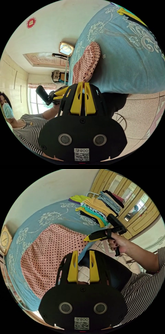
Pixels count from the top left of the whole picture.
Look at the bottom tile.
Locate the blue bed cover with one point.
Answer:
[51, 213]

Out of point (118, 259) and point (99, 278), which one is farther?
point (118, 259)

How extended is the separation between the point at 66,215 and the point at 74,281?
487mm

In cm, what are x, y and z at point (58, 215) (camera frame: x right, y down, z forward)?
(-22.5, -34.1, 32.8)

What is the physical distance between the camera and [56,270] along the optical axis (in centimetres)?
20.1

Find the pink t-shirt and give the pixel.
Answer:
(51,251)

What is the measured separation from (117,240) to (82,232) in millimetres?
223

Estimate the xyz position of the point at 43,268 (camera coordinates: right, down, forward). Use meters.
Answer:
(-0.200, 0.078, 0.187)

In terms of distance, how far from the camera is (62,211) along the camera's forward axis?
0.35 meters

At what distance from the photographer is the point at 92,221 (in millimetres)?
371

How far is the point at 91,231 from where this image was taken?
12.97 inches

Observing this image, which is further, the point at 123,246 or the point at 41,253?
the point at 41,253

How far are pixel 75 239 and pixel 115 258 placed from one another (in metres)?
0.99

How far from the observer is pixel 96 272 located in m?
0.07

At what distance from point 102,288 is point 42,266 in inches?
10.76

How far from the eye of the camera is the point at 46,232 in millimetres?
238

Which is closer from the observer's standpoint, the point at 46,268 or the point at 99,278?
the point at 99,278

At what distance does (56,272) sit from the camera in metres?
0.20

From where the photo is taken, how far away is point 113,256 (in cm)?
87.0
